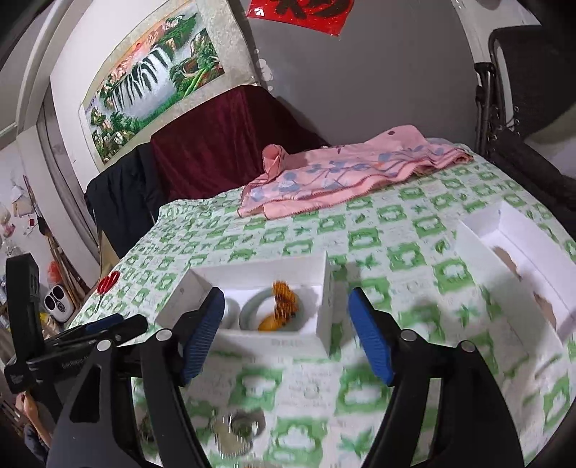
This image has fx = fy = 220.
<question>depth of the point at (165,294)
Measure in cm.</question>
<answer>31.6 cm</answer>
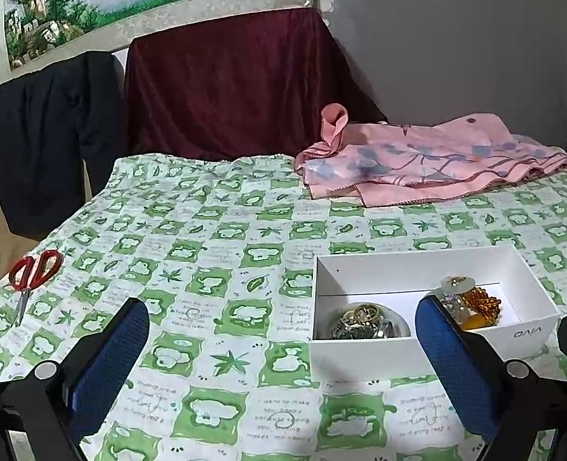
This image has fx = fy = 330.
<question>depth of the point at (34,184)
Measure in cm.</question>
<answer>72.9 cm</answer>
